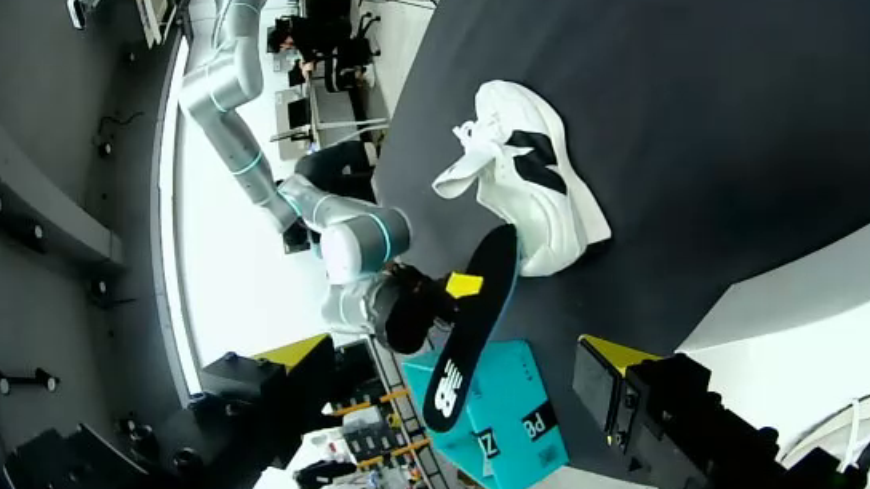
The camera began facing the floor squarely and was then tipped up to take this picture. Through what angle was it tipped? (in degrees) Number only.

68

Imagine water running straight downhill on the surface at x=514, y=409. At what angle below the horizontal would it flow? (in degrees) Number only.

89

